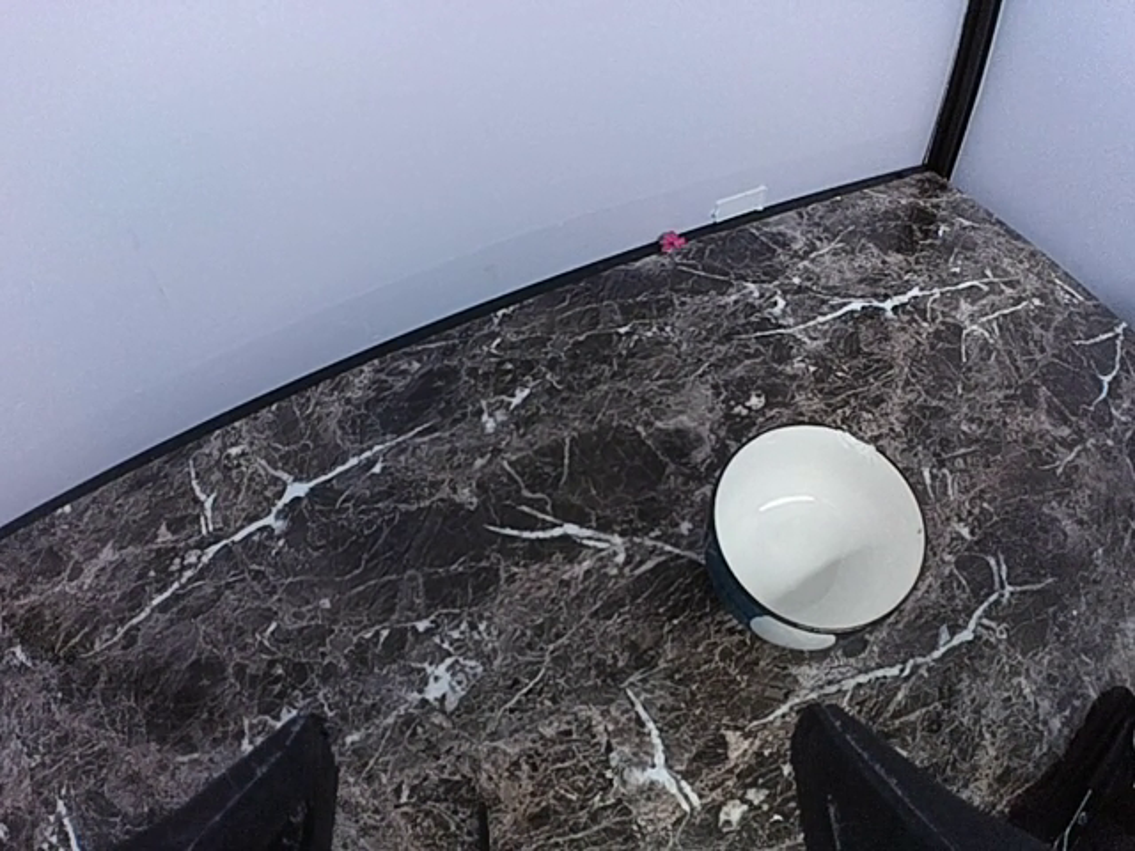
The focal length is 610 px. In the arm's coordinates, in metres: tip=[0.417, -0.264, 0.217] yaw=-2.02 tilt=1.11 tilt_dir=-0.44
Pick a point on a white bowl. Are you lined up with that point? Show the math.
White bowl: at (816, 522)
Where the gripper would land, going straight down: (580, 813)
Offset right in the picture ~ 0.135 m
Offset up in the picture ~ 0.141 m
Picture right, in the arm's axes = (cos(yaw), sin(yaw)) = (cos(-2.02), sin(-2.02)) = (-0.434, -0.901)
Picture up, in the arm's axes = (-sin(yaw), cos(yaw)) = (0.901, -0.434)
Move = offset right * picture right + offset up * picture up = 0.135 * (-0.434, -0.901) + 0.141 * (0.901, -0.434) = (0.068, -0.183) m
Target = tip + move = (0.417, -0.264) + (0.068, -0.183) = (0.485, -0.447) m
Distance to move = sqrt(0.068**2 + (-0.183)**2) = 0.195 m
Lined up (within 0.02 m)? 0.195 >= 0.02, so no
